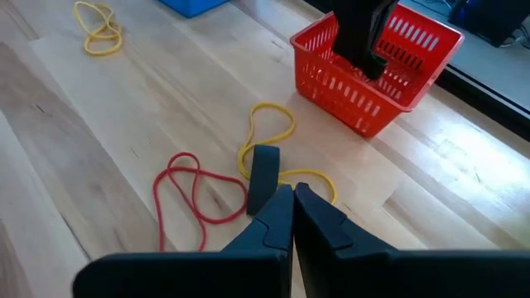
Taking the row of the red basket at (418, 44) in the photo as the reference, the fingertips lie below it.
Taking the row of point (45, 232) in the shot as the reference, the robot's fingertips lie above it.
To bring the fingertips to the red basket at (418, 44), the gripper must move 15.1 cm to the right, 6.1 cm up and 21.7 cm forward.
